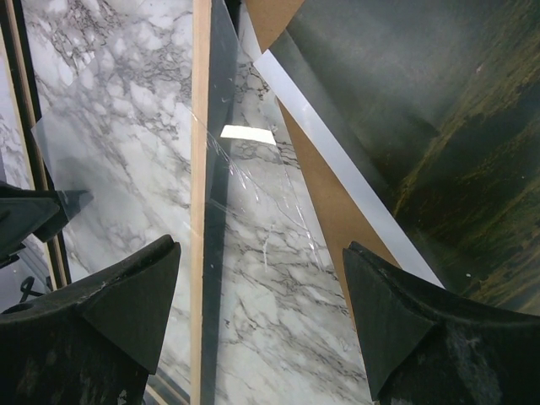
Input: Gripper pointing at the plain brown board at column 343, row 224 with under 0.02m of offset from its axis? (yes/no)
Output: No.
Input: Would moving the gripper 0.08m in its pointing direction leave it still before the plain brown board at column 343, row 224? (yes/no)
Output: No.
